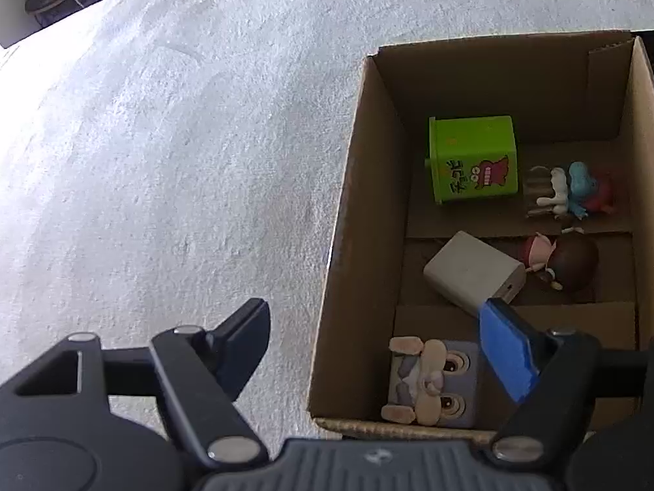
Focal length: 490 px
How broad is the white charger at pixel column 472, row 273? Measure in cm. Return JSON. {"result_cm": 4.9}
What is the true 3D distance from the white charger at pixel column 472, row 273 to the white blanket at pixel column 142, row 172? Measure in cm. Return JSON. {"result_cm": 33.7}
